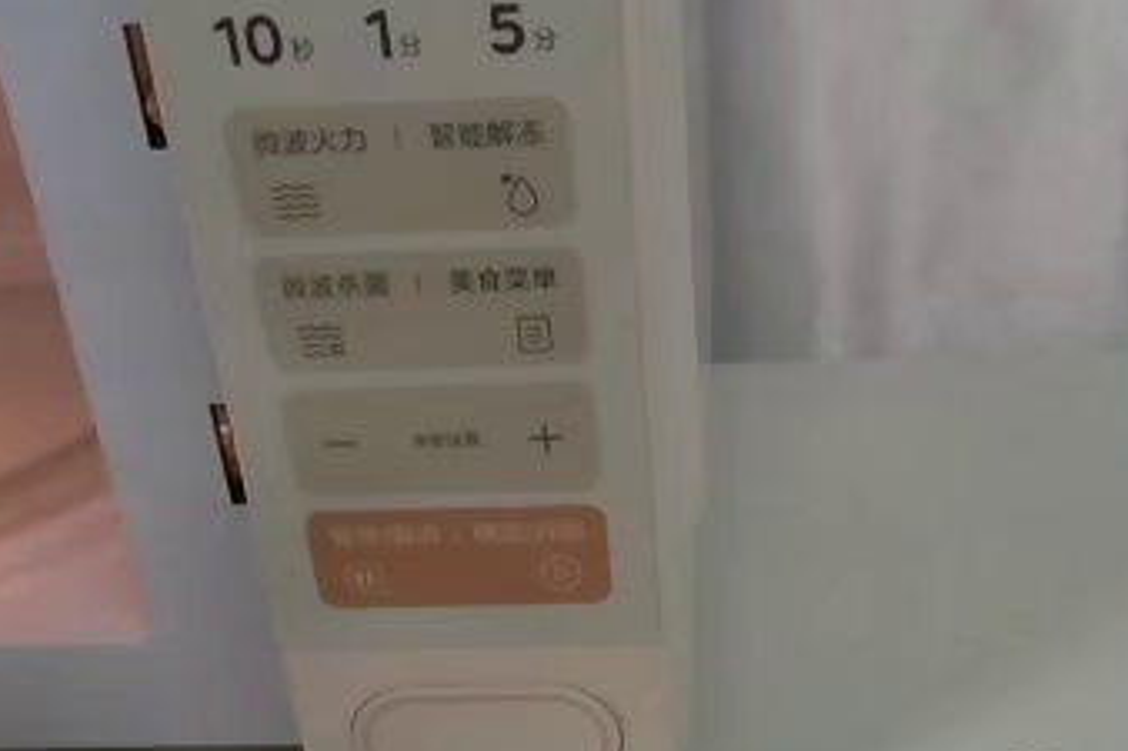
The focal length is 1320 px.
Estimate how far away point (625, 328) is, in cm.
23.5
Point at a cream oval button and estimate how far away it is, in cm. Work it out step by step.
Location: (512, 732)
Endpoints: (355, 737), (619, 737)
Size in pixels = 619 - 355 = 264 px
Real size ≈ 5.6 cm
Distance = focal length · real size / size in pixels = 1320 · 5.6 / 264 = 28.0 cm
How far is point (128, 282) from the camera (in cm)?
23.4
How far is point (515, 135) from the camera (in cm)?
21.9
